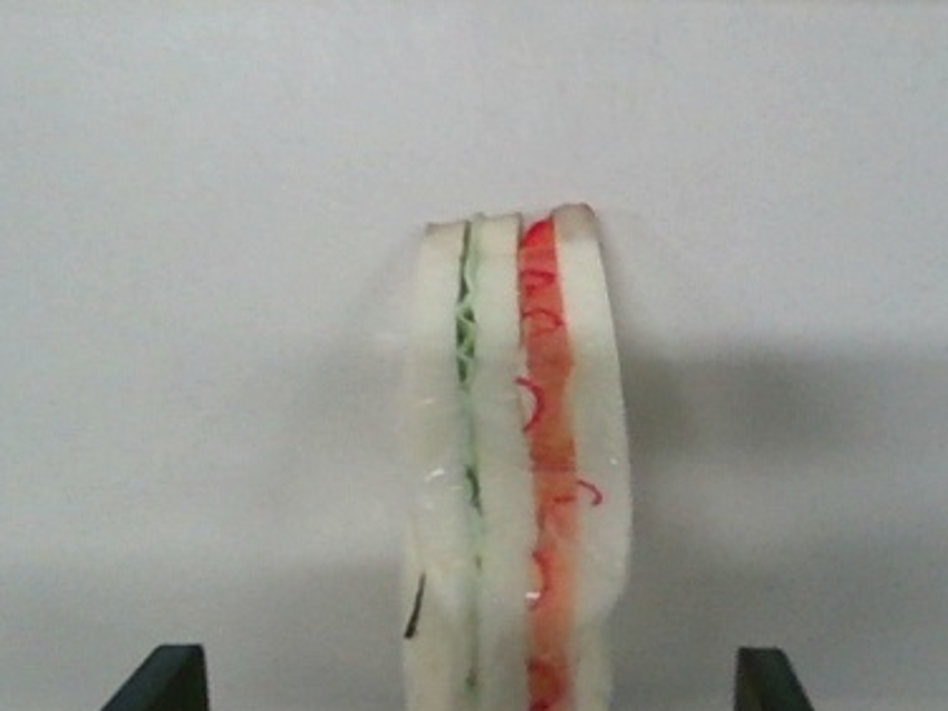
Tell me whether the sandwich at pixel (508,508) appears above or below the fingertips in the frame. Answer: Above.
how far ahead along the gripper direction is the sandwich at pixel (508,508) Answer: 4.3 cm.
